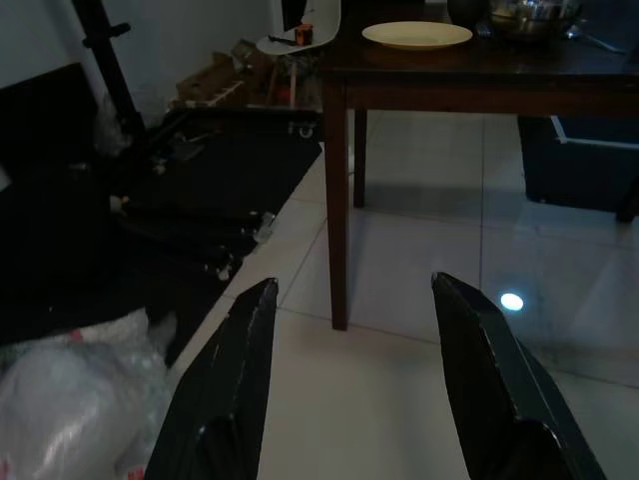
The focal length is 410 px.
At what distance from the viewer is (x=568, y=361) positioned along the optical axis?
99.3cm

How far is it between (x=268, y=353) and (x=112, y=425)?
743 mm

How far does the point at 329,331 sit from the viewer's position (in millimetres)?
1073

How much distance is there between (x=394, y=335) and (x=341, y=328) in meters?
0.139

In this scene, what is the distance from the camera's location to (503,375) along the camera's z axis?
0.238ft

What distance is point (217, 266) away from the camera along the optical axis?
116.7cm

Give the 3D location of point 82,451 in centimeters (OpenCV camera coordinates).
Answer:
(-38.1, 33.3, 64.1)

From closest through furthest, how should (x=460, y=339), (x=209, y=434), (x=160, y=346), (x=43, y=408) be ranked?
(x=209, y=434), (x=460, y=339), (x=43, y=408), (x=160, y=346)

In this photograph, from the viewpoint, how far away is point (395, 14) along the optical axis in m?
0.957

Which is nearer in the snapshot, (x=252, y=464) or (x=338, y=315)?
(x=252, y=464)

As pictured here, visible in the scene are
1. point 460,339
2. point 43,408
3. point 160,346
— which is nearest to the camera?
point 460,339

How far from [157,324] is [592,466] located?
112.8 cm

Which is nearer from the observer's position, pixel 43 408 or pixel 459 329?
pixel 459 329

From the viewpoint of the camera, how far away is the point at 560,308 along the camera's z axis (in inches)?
44.08

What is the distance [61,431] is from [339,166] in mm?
637

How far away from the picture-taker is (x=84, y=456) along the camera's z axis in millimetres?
644

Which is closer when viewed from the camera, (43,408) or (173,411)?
(173,411)

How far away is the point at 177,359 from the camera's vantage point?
100.3 cm

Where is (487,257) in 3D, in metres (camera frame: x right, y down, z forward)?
(0.518, 0.053, 1.279)

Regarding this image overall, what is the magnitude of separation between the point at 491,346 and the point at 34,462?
0.776 metres

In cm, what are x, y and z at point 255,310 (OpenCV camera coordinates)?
(-1.5, 1.6, 9.1)

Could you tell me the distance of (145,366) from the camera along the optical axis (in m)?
0.885

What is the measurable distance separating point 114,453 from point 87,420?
0.090 meters
